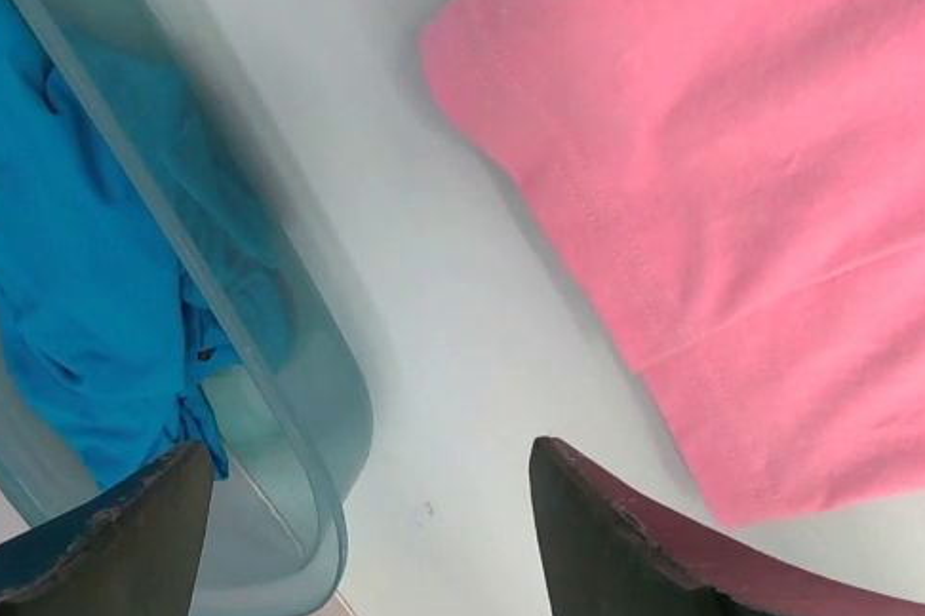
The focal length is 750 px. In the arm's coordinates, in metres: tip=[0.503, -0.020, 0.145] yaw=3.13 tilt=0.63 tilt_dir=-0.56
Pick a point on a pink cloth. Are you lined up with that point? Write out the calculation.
Pink cloth: at (722, 94)
Going straight down, the gripper lands at: (566, 248)
Gap right in the image ≈ 0.034 m
Gap up in the image ≈ 0.050 m
Image right, in the arm's axes = (cos(yaw), sin(yaw)) = (cos(3.13), sin(3.13)) = (-1.000, 0.012)
Image up, in the arm's axes = (-sin(yaw), cos(yaw)) = (-0.012, -1.000)
Move = gap right * image right + gap up * image up = 0.034 * (-1.000, 0.012) + 0.050 * (-0.012, -1.000) = (-0.035, -0.050) m
Goal = tip + move = (0.503, -0.020) + (-0.035, -0.050) = (0.468, -0.070) m
Length of the move = sqrt((-0.035)^2 + (-0.050)^2) = 0.061 m
Lined up (within 0.02 m)? 0.061 >= 0.02, so no
